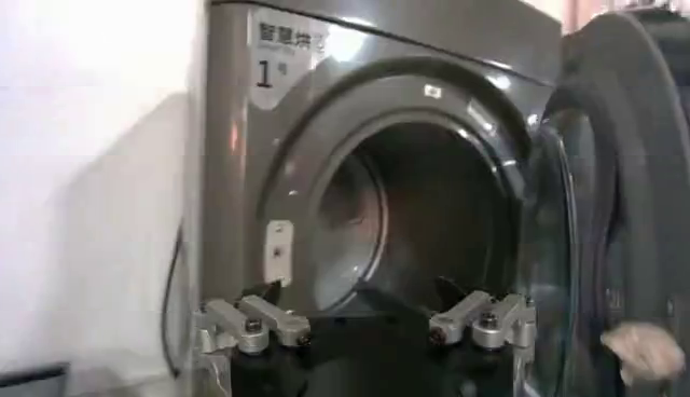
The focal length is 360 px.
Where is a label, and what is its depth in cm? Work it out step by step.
Position in the image: (288, 36)
Edge pixels: (251, 57), (315, 67)
Size in the image = √((315 - 251)² + (67 - 57)²) = 65 px
Physical size ≈ 8.0 cm
Distance from the camera = focal length · physical size / size in the image = 360 · 8.0 / 65 = 44.3 cm
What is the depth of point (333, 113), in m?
0.483
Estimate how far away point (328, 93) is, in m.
0.470
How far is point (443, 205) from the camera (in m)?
1.039
